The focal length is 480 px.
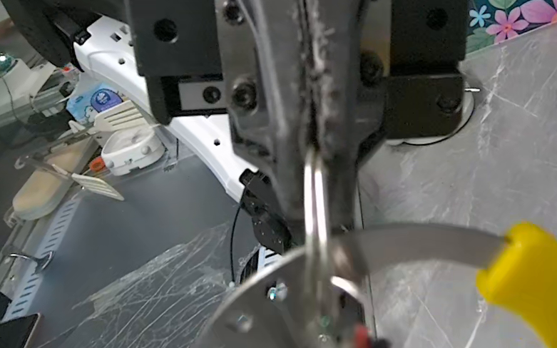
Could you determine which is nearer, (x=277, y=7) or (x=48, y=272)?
(x=277, y=7)

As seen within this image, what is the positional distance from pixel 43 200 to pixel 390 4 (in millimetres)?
807

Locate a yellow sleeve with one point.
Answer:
(555, 329)

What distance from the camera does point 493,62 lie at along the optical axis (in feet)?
1.983

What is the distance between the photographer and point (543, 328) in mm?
97

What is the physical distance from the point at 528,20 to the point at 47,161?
814mm

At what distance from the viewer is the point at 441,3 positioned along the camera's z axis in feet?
0.449

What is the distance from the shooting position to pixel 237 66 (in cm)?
13.3

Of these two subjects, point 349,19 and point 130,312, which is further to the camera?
point 130,312

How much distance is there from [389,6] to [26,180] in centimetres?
87.6

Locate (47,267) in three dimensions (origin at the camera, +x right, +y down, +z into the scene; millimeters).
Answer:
(-313, 114, 758)

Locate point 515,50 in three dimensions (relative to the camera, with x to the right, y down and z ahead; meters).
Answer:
(0.323, -0.155, 0.596)

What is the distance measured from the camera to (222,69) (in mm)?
136

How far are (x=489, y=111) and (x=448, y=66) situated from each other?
0.458m

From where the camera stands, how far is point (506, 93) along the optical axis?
560 mm

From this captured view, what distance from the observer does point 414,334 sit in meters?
0.439

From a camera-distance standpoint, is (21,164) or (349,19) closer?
(349,19)

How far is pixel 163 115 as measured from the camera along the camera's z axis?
0.533 feet
